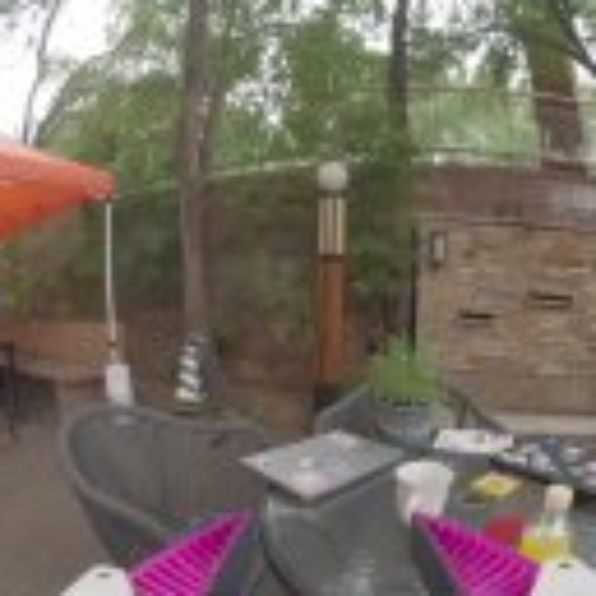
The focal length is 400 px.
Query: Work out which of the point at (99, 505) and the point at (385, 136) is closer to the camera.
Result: The point at (99, 505).
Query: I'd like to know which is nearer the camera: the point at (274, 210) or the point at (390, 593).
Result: Looks like the point at (390, 593).
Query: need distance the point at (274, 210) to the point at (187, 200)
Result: The distance is about 79 centimeters.
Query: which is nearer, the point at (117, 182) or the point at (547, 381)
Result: Should be the point at (547, 381).
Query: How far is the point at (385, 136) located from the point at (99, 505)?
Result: roughly 320 centimeters
